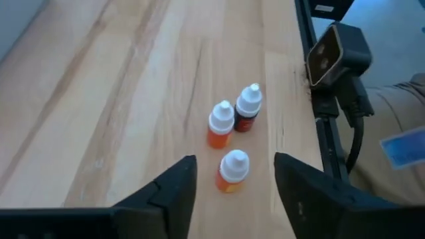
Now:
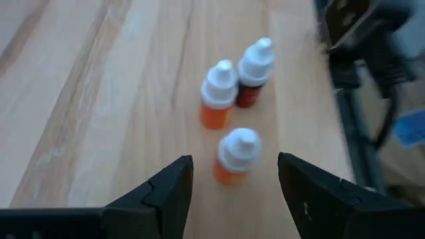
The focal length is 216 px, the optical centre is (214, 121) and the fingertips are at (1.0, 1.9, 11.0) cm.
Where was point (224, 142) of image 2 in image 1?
[225, 159]
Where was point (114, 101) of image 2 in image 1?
[140, 126]
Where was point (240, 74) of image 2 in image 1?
[238, 109]
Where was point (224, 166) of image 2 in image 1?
[223, 177]
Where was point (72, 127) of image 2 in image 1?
[108, 145]
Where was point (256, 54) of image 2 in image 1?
[249, 94]
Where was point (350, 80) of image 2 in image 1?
[328, 111]
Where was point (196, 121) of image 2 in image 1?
[204, 141]
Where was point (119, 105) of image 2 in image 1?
[144, 129]
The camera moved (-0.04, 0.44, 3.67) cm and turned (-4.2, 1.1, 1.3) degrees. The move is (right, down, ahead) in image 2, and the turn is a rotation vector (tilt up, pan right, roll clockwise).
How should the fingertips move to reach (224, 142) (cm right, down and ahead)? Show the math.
Match in image 1: (225, 159)
Lens distortion: small
With the camera's turn undone = (225, 159) rotated by (4.2, -1.1, -1.3) degrees = (221, 143)
Shift in x = 221 - 224 = -3 px, too small to triangulate
Depth by eye: about 8.9 cm
Right of the camera = (x - centre x) * depth / focal length = (224 - 214) * 8.9 / 216 = 0.4 cm
Down from the camera = (y - centre y) * depth / focal length = (142 - 121) * 8.9 / 216 = 0.9 cm
From the fingertips = (right, down, depth) - fingertips = (0.4, 0.9, 8.9) - (1.0, 1.9, 11.0) = (-0.6, -1.0, -2.1) cm
Would closing now pinch that exact spot? maybe
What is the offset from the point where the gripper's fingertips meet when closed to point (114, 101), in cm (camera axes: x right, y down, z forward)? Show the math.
Match in image 1: (140, 126)
Lens distortion: small
With the camera's turn undone = (140, 126) rotated by (4.2, -1.1, -1.3) degrees = (135, 112)
Shift in x = 135 - 114 = 21 px
Pixels from centre = 135 - 214 = -79 px
Depth = (focal length * move right - pixels from centre * move ahead) / shift = (216 * (-0.04) - (-79) * 3.67) / 21 = (-8.64 - (-289.93)) / 21 = 281.29 / 21 = 13.4 cm
Right of the camera = (x - centre x) * depth / focal length = (114 - 214) * 13.4 / 216 = -6.2 cm
Down from the camera = (y - centre y) * depth / focal length = (101 - 121) * 13.4 / 216 = -1.2 cm
From the fingertips = (right, down, depth) - fingertips = (-6.2, -1.2, 13.4) - (1.0, 1.9, 11.0) = (-7.2, -3.1, 2.4) cm
Would closing now pinch that exact spot? no
